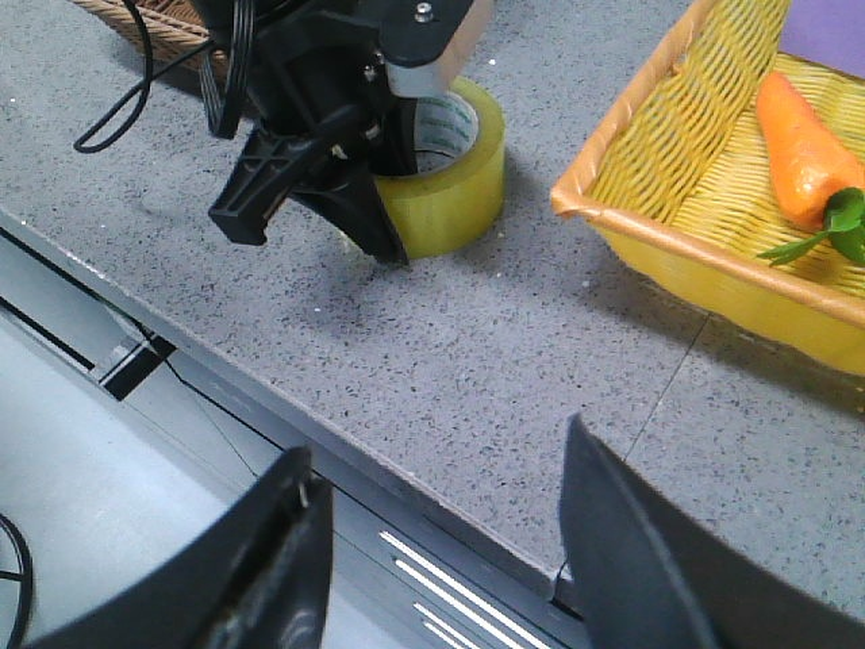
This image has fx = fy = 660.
In the camera frame (x right, y down, z forward), what are the coordinates of the tape if the origin is placed at the point where the gripper's fingertips meet? Use meters.
0.007, -0.086, 0.236
Give the 3D coordinates of the carrot relative to the camera origin, in meters, with the axis convention x right, y down, z forward.
0.188, -0.070, 0.328
